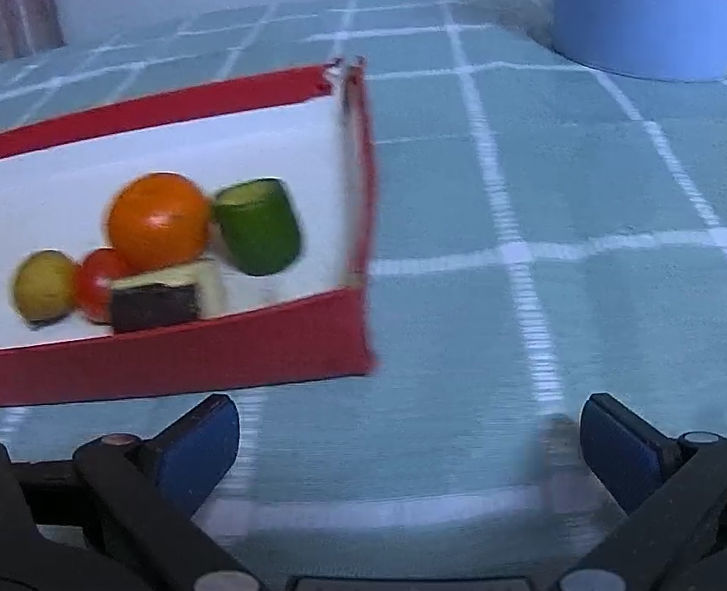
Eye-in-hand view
Depth reading at the point at (171, 216)?
23.2 cm
Estimate the camera's range to the point at (528, 415).
17.2 cm
please estimate depth for the point at (10, 401)
19.5 cm
For this photo, is the point at (413, 523) or the point at (76, 409) closer to the camera?
the point at (413, 523)
Now find how far the point at (76, 409) is from the point at (413, 523).
12.0 cm
